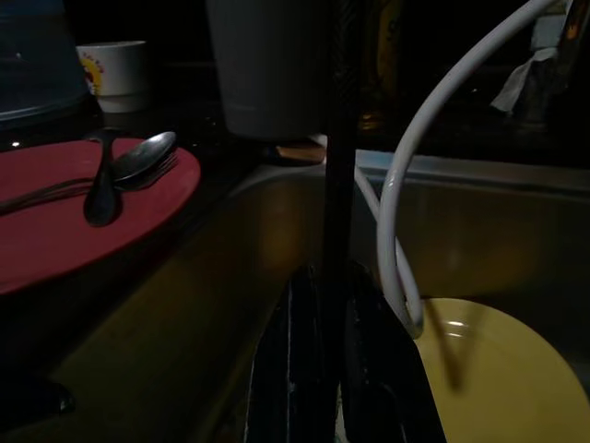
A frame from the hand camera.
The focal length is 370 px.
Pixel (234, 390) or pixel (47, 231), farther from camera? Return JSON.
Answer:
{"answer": "pixel (234, 390)"}
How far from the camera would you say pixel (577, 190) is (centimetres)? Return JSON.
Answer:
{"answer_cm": 29.9}
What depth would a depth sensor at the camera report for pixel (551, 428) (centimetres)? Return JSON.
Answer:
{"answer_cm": 27.1}
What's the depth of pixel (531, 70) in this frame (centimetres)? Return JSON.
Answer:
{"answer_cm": 30.3}
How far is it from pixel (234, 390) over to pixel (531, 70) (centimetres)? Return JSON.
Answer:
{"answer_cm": 37.4}
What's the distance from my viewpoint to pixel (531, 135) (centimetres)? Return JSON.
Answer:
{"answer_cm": 32.8}
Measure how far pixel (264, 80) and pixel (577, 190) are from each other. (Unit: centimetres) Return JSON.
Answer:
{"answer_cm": 27.7}
